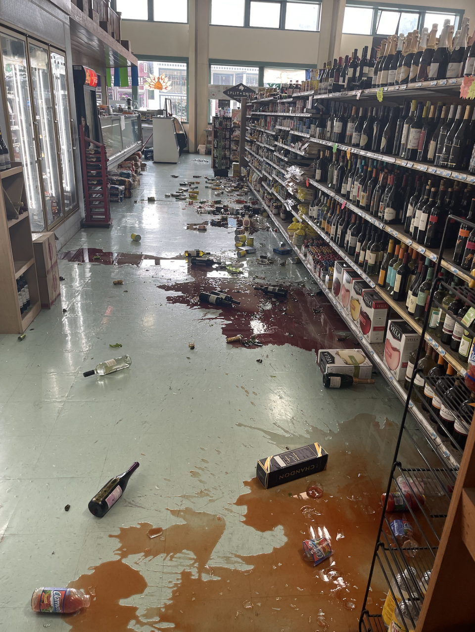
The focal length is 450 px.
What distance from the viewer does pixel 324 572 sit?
7.14 ft

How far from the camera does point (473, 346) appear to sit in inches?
78.8

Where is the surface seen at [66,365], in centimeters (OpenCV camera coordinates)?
(-146, 42, 380)

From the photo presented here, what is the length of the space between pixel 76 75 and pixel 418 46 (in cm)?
646

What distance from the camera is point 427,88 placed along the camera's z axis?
2.87m

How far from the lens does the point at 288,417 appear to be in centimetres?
327

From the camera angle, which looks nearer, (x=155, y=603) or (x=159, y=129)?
(x=155, y=603)

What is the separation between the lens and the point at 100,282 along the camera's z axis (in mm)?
5703

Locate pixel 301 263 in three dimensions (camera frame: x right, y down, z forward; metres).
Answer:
(0.98, -0.81, 6.88)

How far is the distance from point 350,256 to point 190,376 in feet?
6.41

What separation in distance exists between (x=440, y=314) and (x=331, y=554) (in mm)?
1494

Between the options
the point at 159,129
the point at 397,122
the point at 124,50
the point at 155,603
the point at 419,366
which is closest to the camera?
the point at 155,603

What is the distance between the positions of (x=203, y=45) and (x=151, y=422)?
21.0 meters

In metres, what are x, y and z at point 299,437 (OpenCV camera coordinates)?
(0.42, 0.84, 3.07)

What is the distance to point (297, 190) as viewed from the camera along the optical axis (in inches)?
260

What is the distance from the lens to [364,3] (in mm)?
18953

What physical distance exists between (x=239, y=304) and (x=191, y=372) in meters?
1.60

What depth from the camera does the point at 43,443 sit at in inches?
114

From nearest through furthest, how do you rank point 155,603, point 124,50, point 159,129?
point 155,603
point 124,50
point 159,129

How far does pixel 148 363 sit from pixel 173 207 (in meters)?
7.08

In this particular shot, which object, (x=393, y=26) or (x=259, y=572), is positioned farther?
(x=393, y=26)

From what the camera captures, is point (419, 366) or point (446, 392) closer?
point (446, 392)

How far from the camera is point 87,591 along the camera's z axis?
2023 millimetres
